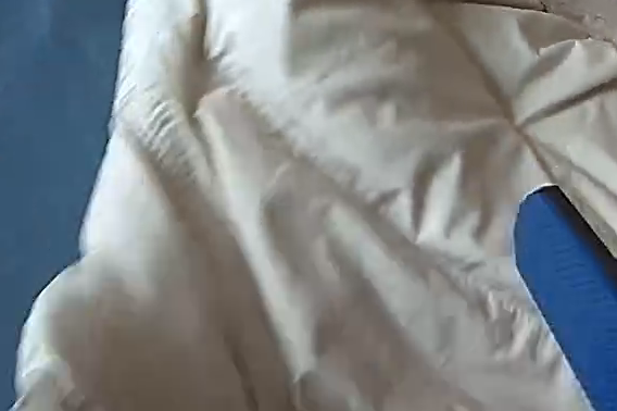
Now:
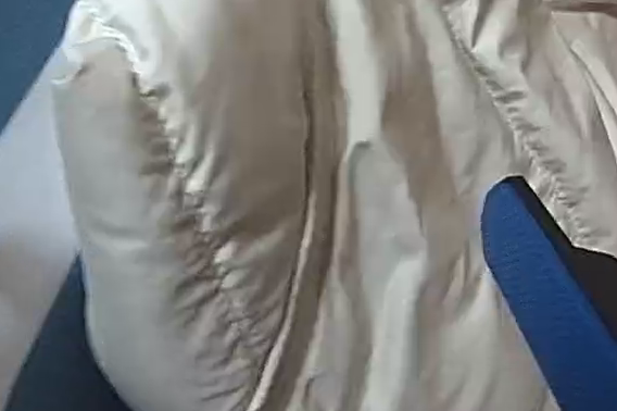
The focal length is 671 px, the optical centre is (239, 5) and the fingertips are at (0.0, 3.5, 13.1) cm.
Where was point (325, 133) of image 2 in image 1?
[266, 375]
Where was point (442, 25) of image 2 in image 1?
[374, 233]
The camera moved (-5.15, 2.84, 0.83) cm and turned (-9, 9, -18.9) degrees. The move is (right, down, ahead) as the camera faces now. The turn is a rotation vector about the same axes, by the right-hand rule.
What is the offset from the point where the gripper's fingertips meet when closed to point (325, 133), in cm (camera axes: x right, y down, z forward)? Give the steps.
Match in image 1: (266, 375)
Lens distortion: significant, but it mostly cancels in the depth
With the camera's turn undone = (266, 375) rotated by (9, -9, 18.9) degrees = (65, 227)
Disparity in x = 65 − 325 = -260 px
Pixels from centre = 65 − 239 = -174 px
Depth = (focal length × move right − pixels from centre × move ahead) ÷ disparity = (671 × (-5.15) − (-174) × 0.83) ÷ (-260) = (-3455.65 − (-144.42)) ÷ (-260) = -3311.23 ÷ (-260) = 12.7 cm
Right of the camera = (x − centre x) × depth ÷ focal length = (325 − 239) × 12.7 ÷ 671 = 1.6 cm
Down from the camera = (y − centre y) × depth ÷ focal length = (133 − 5) × 12.7 ÷ 671 = 2.4 cm
Offset = (right, down, depth) − fingertips = (1.6, 2.4, 12.7) − (0.0, 3.5, 13.1) = (1.6, -1.1, -0.4) cm
If I closed now, would that point be between the fingertips? maybe
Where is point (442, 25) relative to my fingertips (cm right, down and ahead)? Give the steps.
Match in image 1: (374, 233)
Lens distortion: significant, but it mostly cancels in the depth
With the camera's turn undone = (374, 233) rotated by (9, -9, 18.9) degrees = (205, 133)
Disparity in x = 205 − 442 = -237 px
Pixels from centre = 205 − 239 = -34 px
Depth = (focal length × move right − pixels from centre × move ahead) ÷ disparity = (671 × (-5.15) − (-34) × 0.83) ÷ (-237) = (-3455.65 − (-28.22)) ÷ (-237) = -3427.43 ÷ (-237) = 14.5 cm
Right of the camera = (x − centre x) × depth ÷ focal length = (442 − 239) × 14.5 ÷ 671 = 4.4 cm
Down from the camera = (y − centre y) × depth ÷ focal length = (25 − 5) × 14.5 ÷ 671 = 0.4 cm
Offset = (right, down, depth) − fingertips = (4.4, 0.4, 14.5) − (0.0, 3.5, 13.1) = (4.4, -3.1, 1.4) cm
If I closed now, would that point be between the fingertips? no
